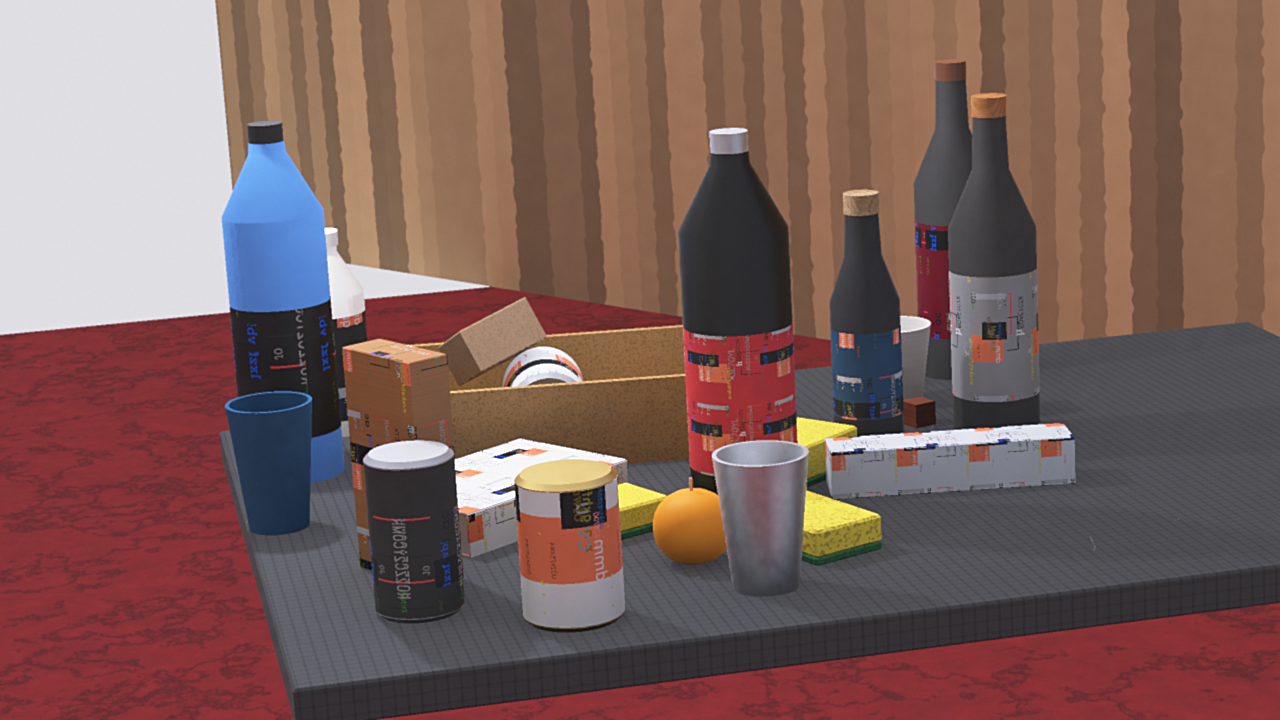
Depth estimate for the cup @ x=273, y=459, please. Answer: Roughly 7.1 feet
Camera-to-bottle @ x=282, y=290 range? Answer: Roughly 7.5 feet
How far into the scene is the point at x=996, y=333, counting from the camera? Answer: Roughly 7.6 feet
what depth is the point at x=741, y=210 at Answer: Roughly 6.9 feet
